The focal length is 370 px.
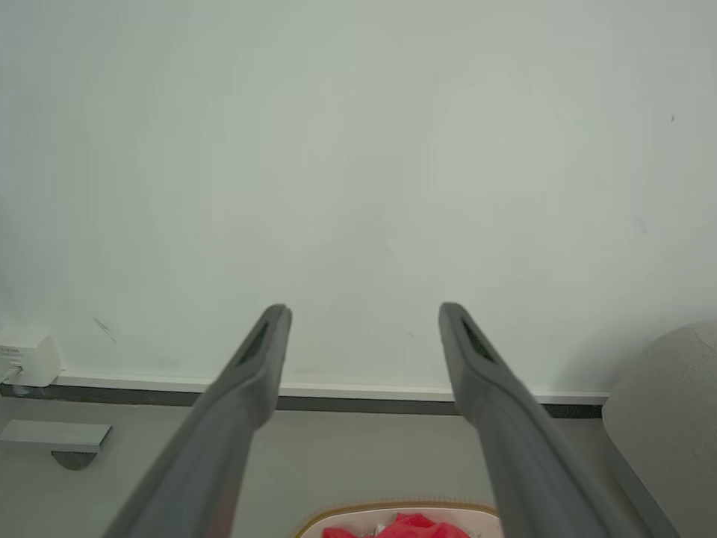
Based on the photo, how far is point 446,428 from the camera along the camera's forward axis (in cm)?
69.3

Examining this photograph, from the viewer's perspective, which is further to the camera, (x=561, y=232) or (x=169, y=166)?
(x=561, y=232)

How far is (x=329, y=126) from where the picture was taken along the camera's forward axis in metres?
0.47

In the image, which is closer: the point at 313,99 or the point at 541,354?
the point at 313,99

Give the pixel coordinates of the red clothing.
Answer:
(411, 527)

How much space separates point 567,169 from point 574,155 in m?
0.02

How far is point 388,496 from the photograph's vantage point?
1.848 ft

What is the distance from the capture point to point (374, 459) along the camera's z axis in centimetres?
62.0

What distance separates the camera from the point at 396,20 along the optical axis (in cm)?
42.3

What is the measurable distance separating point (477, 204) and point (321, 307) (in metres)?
0.29

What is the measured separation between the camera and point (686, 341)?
20.02 inches

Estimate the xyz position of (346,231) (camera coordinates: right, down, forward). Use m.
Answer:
(-0.020, -0.055, 0.541)

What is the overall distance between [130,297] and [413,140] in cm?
49.0

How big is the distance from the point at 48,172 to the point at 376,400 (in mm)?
634

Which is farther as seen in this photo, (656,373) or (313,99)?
(656,373)

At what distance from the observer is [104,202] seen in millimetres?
493

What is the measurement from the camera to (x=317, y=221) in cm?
53.1

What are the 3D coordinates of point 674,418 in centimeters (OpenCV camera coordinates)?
(42.5, 20.2, 48.8)
